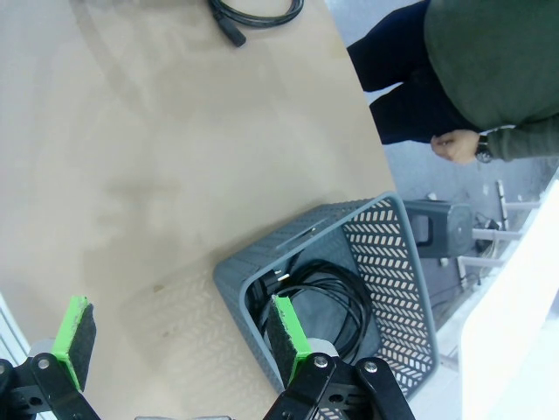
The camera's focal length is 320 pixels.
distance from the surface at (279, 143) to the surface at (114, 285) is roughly 279mm
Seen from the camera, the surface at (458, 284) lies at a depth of 1639mm.
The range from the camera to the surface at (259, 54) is 388mm.
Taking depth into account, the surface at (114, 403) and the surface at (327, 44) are 593mm apart.
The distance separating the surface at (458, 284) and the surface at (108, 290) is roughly 1840mm.
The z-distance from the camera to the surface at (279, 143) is 384mm.
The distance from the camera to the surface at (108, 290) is 375mm.
